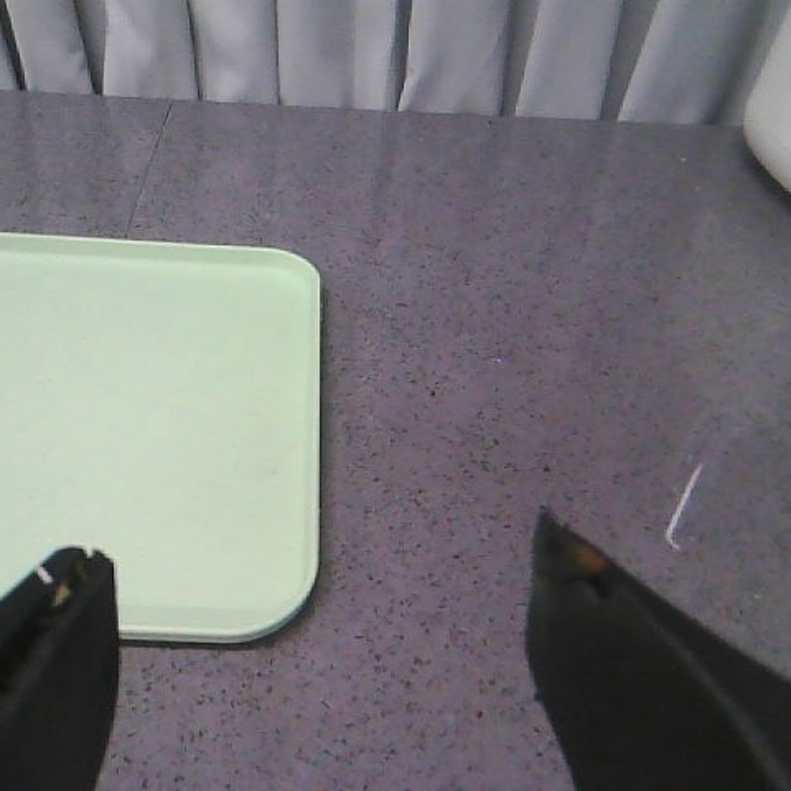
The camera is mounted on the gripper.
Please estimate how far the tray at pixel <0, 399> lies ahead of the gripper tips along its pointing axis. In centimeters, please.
Approx. 27.2cm.

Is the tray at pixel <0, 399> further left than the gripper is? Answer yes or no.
Yes.

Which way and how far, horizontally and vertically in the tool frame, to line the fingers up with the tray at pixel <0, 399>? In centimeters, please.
15.3cm to the left and 8.0cm down.

